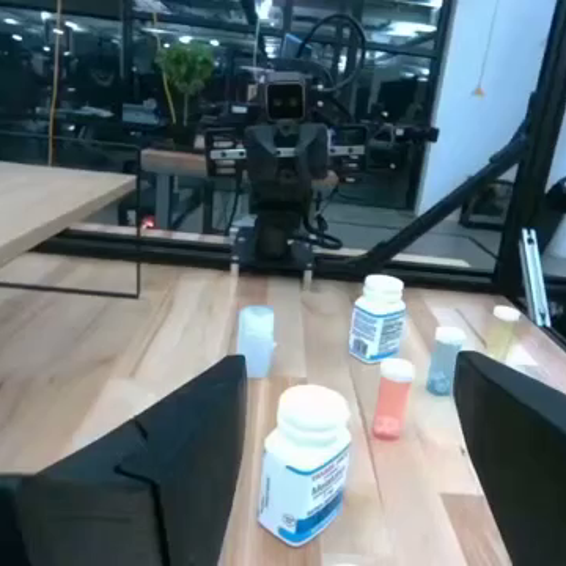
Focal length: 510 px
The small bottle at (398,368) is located 29.1 cm from the end effector's fingertips.
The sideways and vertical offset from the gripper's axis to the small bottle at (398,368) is 6.2 cm right and 13.6 cm down.
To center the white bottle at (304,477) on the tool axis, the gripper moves 1.0 cm left and 13.8 cm down.
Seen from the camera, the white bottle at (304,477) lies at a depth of 28.0 cm.
